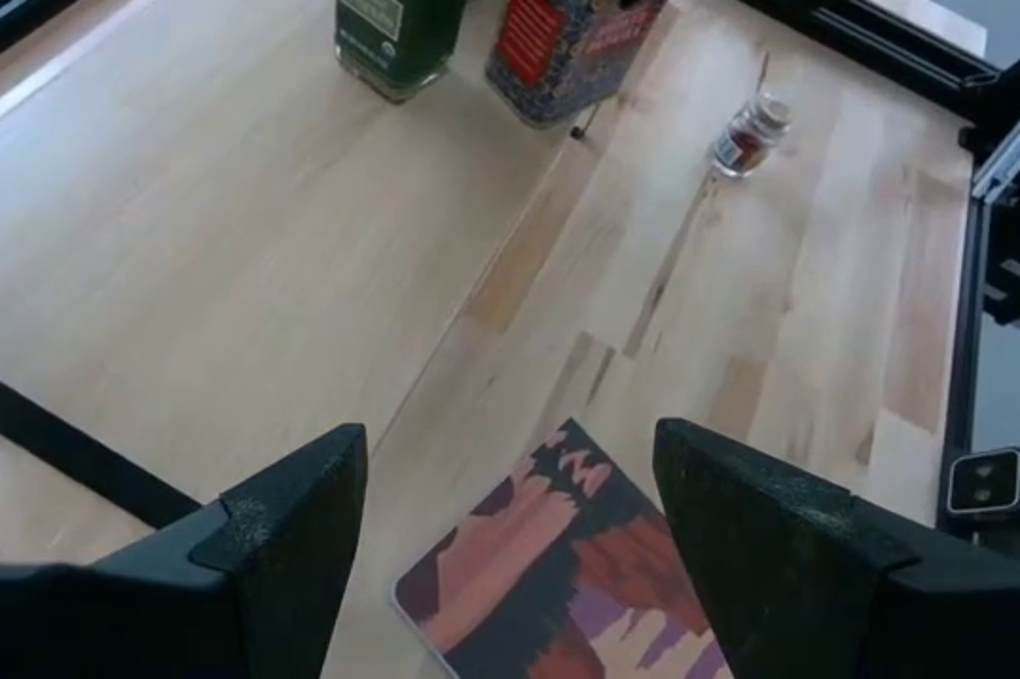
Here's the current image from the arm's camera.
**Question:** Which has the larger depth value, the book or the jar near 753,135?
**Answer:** jar

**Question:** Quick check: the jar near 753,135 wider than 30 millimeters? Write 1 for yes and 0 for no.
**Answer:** 1

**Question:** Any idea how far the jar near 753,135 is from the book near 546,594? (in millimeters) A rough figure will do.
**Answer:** 387

